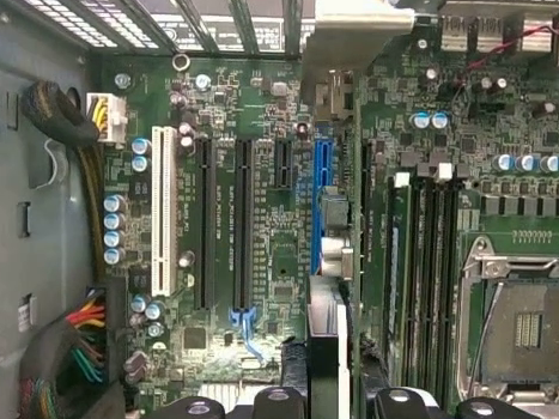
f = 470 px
### what depth is the point at (145, 104) at
Reply in plain English.
I'd estimate 0.250 m.

### Based on this photo, what's the distance between the point at (207, 92) and the point at (128, 314)? Reply in plain English.
~0.124 m

### The point at (386, 127) is how far from the camera? Reply in plain English.
It's about 0.247 m away.

